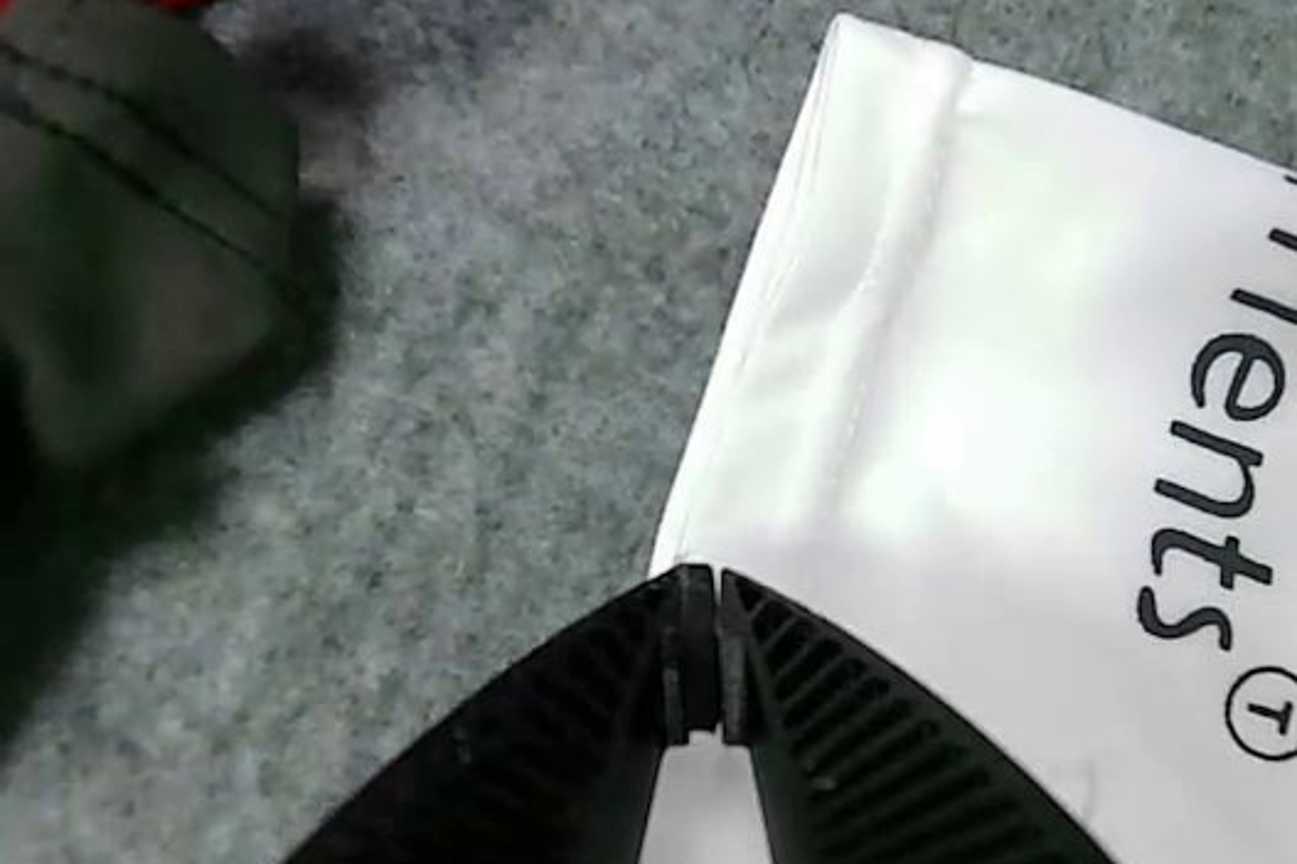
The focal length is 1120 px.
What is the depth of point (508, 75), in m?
0.151
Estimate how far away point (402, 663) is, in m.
0.143
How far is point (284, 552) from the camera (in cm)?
14.4
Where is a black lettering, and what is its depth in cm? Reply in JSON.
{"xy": [1256, 353], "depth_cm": 14.4}
